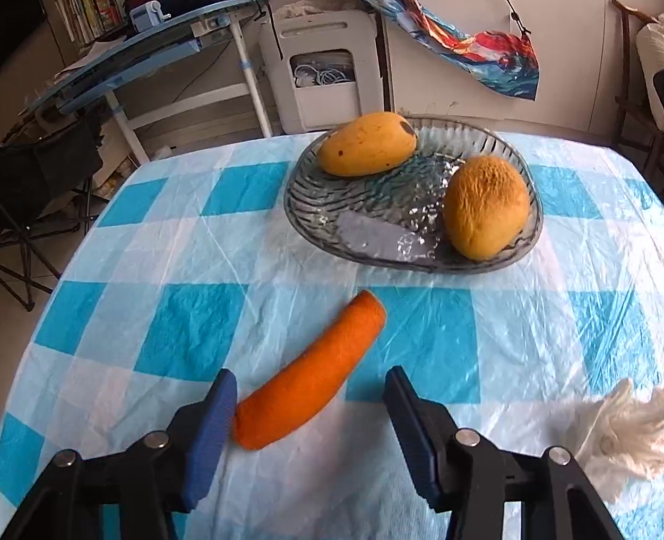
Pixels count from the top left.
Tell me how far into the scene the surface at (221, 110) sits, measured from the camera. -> 120.0 cm.
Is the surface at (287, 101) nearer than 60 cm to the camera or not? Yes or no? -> No.
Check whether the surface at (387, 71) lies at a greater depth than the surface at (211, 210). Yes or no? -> Yes.
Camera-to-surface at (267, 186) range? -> 21.8 cm.
